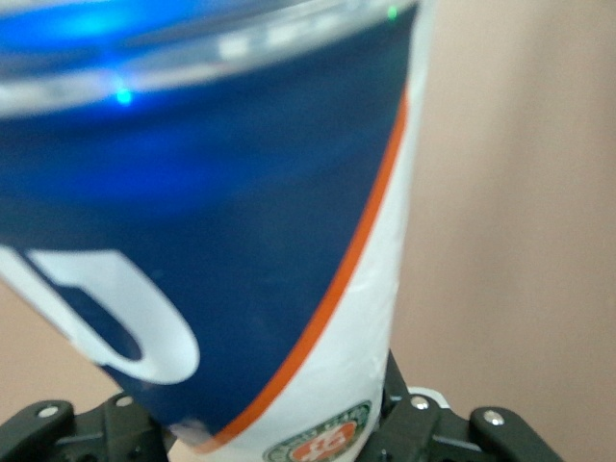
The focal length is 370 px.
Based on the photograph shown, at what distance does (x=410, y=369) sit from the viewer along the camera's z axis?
11.11 inches

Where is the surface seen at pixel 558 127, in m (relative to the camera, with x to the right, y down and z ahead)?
(0.243, -0.106, 0.363)

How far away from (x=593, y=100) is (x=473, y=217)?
0.192m

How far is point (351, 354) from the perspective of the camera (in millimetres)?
78

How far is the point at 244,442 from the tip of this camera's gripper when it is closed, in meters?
0.084

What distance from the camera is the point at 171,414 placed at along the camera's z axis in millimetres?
78

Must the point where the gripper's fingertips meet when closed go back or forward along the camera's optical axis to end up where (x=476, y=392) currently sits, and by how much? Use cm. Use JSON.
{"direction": "forward", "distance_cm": 11.3}

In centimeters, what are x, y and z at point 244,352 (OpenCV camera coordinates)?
(-1.2, 2.1, 6.7)

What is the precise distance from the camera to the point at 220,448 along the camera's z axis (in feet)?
0.279

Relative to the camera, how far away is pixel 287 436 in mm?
83

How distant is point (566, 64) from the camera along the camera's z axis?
0.390 meters

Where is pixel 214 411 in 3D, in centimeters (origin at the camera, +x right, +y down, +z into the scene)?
(-2.0, 3.6, 7.5)

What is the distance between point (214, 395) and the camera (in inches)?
2.81

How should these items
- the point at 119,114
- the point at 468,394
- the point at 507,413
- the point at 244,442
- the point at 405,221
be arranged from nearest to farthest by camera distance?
the point at 119,114 → the point at 244,442 → the point at 507,413 → the point at 468,394 → the point at 405,221

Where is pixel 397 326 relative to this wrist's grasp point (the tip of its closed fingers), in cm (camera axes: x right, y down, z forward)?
(7.9, 1.0, 12.9)

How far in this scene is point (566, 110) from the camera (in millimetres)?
370

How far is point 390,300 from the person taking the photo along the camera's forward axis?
0.082 meters

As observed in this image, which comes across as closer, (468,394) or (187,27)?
(187,27)

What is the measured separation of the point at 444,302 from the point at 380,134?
0.260m

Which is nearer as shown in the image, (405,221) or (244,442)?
(244,442)

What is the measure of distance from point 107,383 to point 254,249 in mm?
280

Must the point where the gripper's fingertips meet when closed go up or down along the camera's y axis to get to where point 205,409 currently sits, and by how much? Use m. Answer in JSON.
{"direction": "up", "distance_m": 0.027}

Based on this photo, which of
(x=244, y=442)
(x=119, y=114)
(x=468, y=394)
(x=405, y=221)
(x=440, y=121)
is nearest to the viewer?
(x=119, y=114)

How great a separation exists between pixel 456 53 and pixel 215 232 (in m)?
0.422

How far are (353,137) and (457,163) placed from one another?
31.3 cm

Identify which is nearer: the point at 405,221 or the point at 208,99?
the point at 208,99
